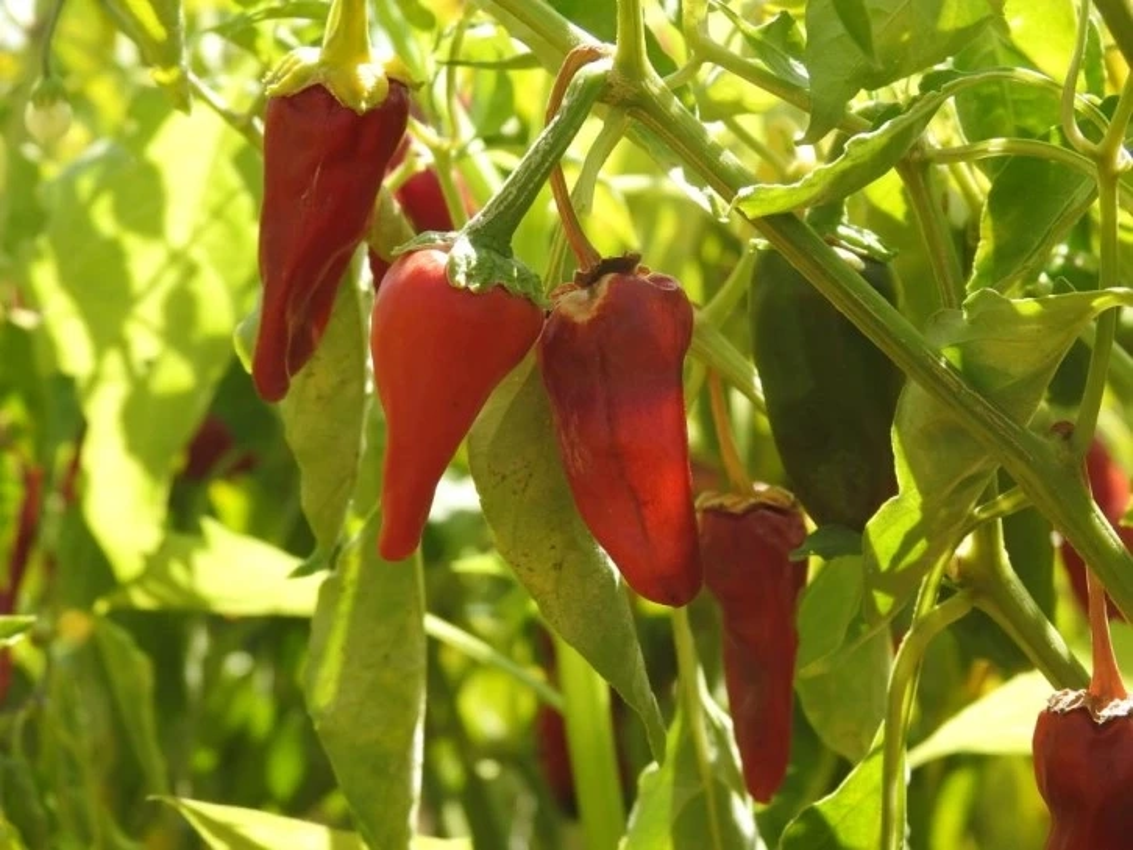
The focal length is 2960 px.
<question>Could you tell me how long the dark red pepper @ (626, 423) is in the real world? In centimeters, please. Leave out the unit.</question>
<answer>6</answer>
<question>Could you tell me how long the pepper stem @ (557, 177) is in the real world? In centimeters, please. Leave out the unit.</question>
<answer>4</answer>
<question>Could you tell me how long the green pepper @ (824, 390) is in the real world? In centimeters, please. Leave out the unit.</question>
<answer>6</answer>
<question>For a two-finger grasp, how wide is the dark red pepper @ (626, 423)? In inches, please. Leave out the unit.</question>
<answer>1</answer>
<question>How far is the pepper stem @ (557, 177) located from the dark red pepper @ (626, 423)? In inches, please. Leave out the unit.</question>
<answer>2</answer>
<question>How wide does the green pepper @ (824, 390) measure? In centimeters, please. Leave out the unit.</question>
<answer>3</answer>
